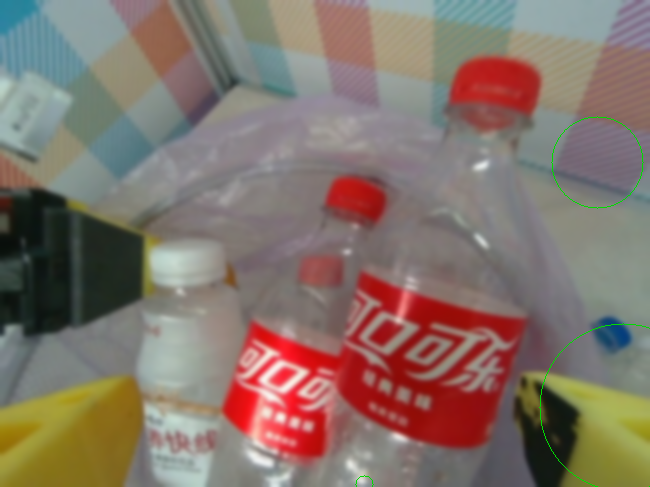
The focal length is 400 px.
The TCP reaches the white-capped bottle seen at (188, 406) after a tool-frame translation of 0.069 m to the left, 0.092 m down and 0.078 m forward.
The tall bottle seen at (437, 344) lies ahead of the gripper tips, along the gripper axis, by 0.033 m.
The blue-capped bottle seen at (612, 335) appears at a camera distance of 0.368 m.
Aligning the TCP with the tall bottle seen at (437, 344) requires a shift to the right.
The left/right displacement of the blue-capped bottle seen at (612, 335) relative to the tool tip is 0.270 m to the right.
